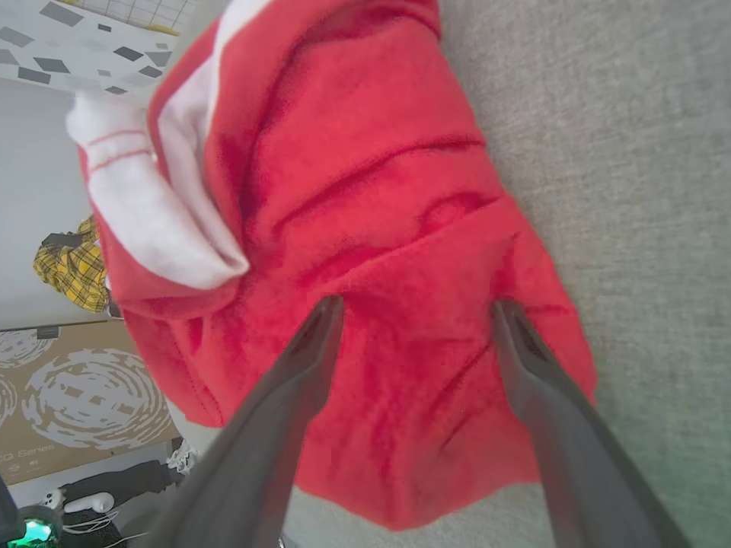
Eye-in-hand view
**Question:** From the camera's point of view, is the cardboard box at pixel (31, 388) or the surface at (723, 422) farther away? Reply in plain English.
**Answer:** Looking at the surface at (723, 422) and the cardboard box at pixel (31, 388), the one further back is the cardboard box at pixel (31, 388).

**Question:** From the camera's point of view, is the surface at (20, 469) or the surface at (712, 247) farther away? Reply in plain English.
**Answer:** Looking at the surface at (712, 247) and the surface at (20, 469), the one further back is the surface at (20, 469).

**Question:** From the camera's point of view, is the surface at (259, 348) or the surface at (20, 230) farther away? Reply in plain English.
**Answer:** Looking at the surface at (20, 230) and the surface at (259, 348), the one further back is the surface at (20, 230).

